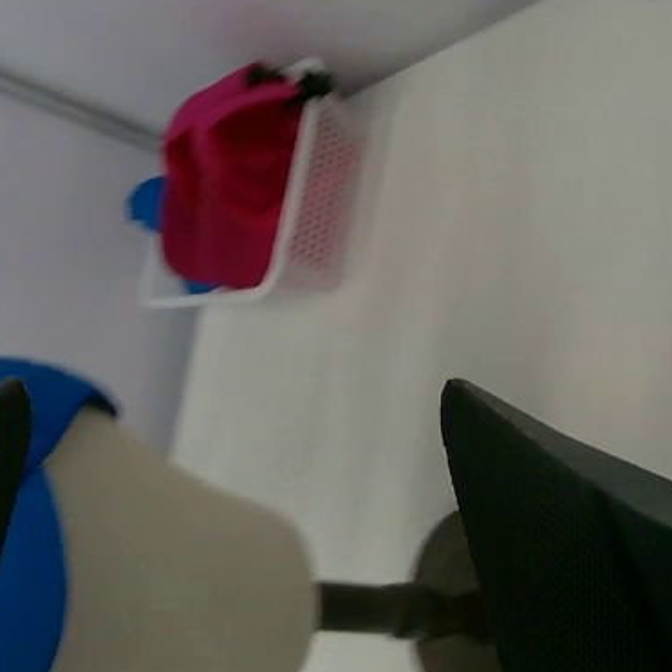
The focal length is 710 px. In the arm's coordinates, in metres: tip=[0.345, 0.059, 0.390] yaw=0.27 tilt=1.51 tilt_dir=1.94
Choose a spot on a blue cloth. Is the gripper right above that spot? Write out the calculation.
Blue cloth: pixel (22, 629)
Where the gripper would land: right of the picture
Offset right in the picture ≈ -0.158 m
Offset up in the picture ≈ -0.031 m
Picture right, in the arm's axes = (cos(yaw), sin(yaw)) = (cos(0.27), sin(0.27)) = (0.964, 0.267)
Picture up, in the arm's axes = (-sin(yaw), cos(yaw)) = (-0.267, 0.964)
Move = offset right * picture right + offset up * picture up = -0.158 * (0.964, 0.267) + (-0.031) * (-0.267, 0.964) = (-0.144, -0.072) m
New position = tip + move = (0.345, 0.059) + (-0.144, -0.072) = (0.201, -0.013) m
Length of the move = sqrt((-0.144)^2 + (-0.072)^2) = 0.161 m
Lined up (within 0.02 m)? 0.161 >= 0.02, so no
